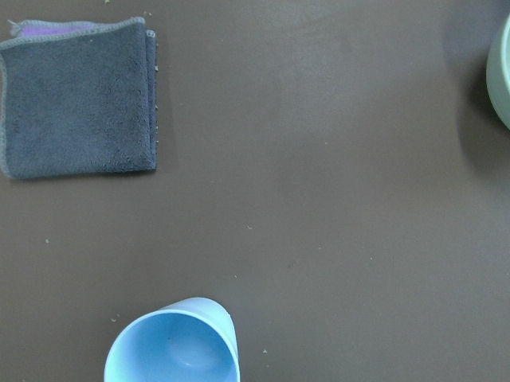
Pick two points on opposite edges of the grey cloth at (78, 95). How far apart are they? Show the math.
Actual size: about 12.9 cm
Endpoints: (78, 21), (78, 173)
Apparent size = 173 - 21 = 152 px
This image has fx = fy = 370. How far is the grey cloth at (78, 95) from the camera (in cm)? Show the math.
Depth = focal length * actual size / apparent size = 370 * 12.9 / 152 = 31.4 cm
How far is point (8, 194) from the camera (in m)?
0.30
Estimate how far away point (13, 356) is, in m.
0.29
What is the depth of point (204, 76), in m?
0.31
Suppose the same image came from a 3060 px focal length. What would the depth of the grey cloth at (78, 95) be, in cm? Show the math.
Depth = focal length * actual size / apparent size = 3060 * 12.9 / 152 = 259.7 cm
